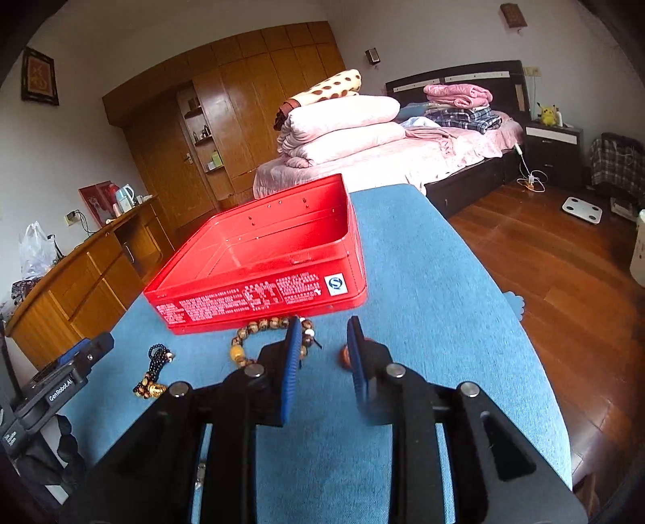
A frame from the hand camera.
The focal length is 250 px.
**Question:** Determine whether the spot at pixel (x=200, y=191) is positioned farther from the camera than the blue-covered table @ (x=423, y=282).
1) No
2) Yes
**Answer:** 2

**Question:** At what distance from the camera does the red open tin box @ (x=262, y=298) appear?
1) 14.4 cm
2) 21.4 cm
**Answer:** 2

**Question:** Which is the more distant of the spot at pixel (x=285, y=109) and the gold pendant @ (x=155, y=363)?
1) the gold pendant @ (x=155, y=363)
2) the spot at pixel (x=285, y=109)
**Answer:** 2

**Question:** Estimate how far from the lens the spot at pixel (x=207, y=126) is.
1) 277.8 cm
2) 519.6 cm
**Answer:** 1

**Question:** What's the range from the camera to the spot at pixel (x=490, y=300)?
1) 33.1 cm
2) 16.9 cm
**Answer:** 2

**Question:** Distance of the spot at pixel (x=329, y=142) from the lens?
1) 172.3 cm
2) 111.4 cm
**Answer:** 2

**Question:** What is the true 3D distance from the red open tin box @ (x=262, y=298) to the gold pendant @ (x=155, y=363)?
1) 15.3 cm
2) 28.2 cm
**Answer:** 1

